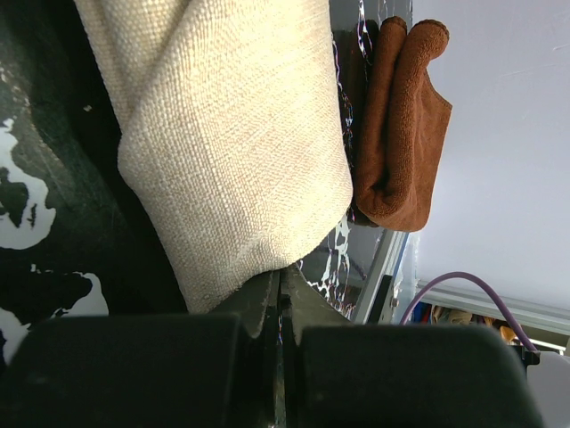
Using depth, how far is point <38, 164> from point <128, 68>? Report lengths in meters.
Approx. 0.026 meters
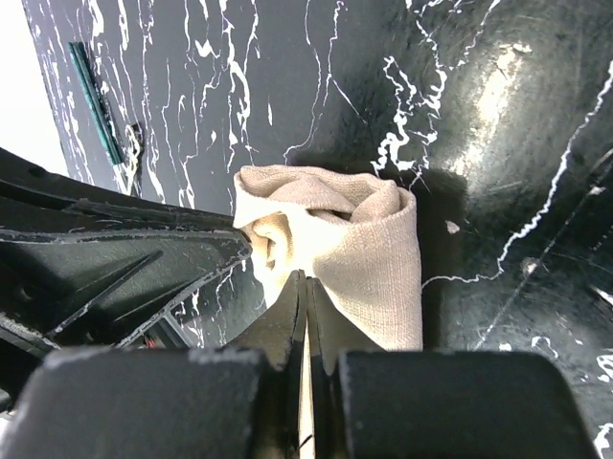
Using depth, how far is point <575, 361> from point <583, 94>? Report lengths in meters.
Approx. 0.080 meters
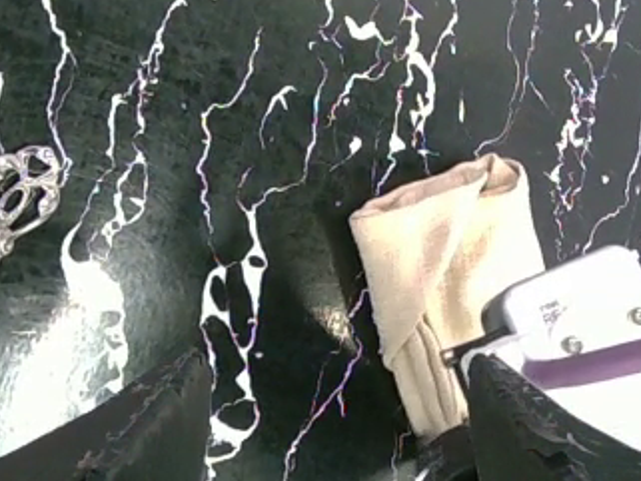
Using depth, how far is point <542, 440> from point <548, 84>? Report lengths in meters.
Approx. 0.314 meters
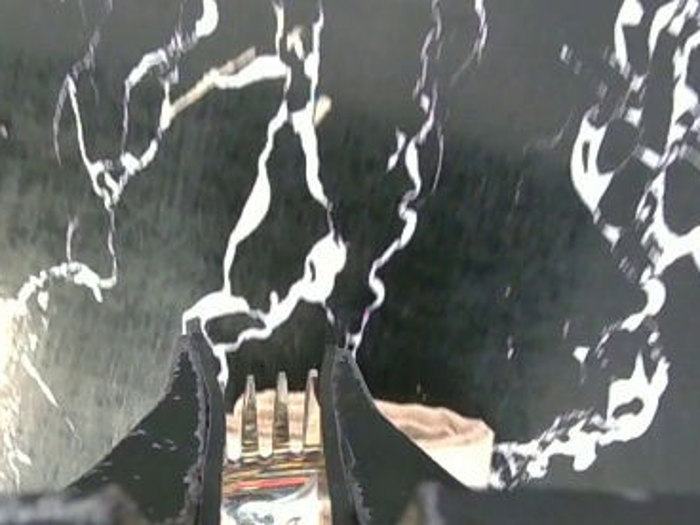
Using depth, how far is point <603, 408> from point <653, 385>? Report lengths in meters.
Approx. 0.017 meters
